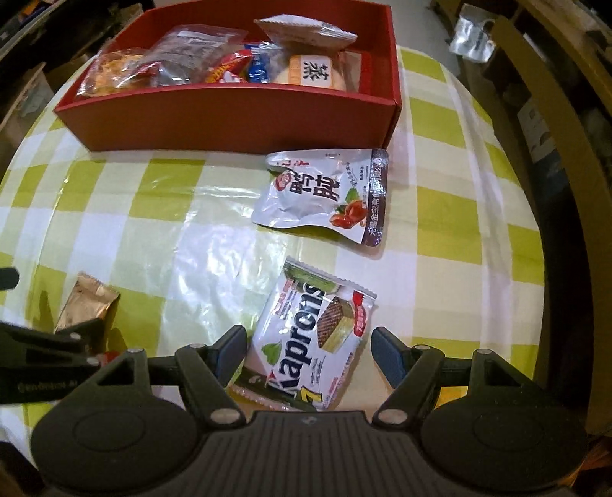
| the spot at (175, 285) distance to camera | 17.7 centimetres. |
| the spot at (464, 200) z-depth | 19.8 centimetres. |
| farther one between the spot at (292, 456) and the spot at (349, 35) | The spot at (349, 35). |
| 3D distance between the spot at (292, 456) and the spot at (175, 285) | 16.1 centimetres. |
